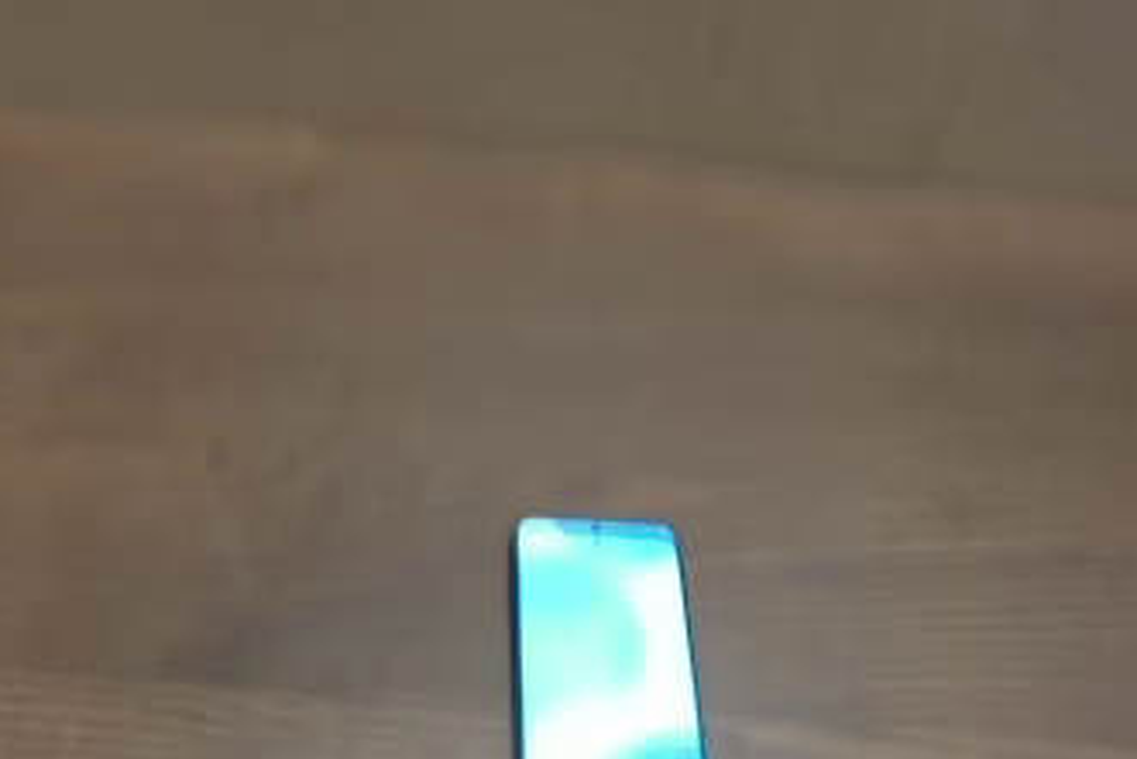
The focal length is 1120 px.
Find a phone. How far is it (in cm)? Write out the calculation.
Pixel: (613, 743)
Opposite edges: (519, 703), (694, 698)
Span in pixels = √((694 − 519)² + (703 − 698)²) = 175 px
Real span ≈ 7.2 cm
Distance = focal length × real span ÷ span in pixels = 1120 × 7.2 ÷ 175 = 46.1 cm
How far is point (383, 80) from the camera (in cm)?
65.5
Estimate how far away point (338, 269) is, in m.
0.605
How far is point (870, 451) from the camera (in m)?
0.556
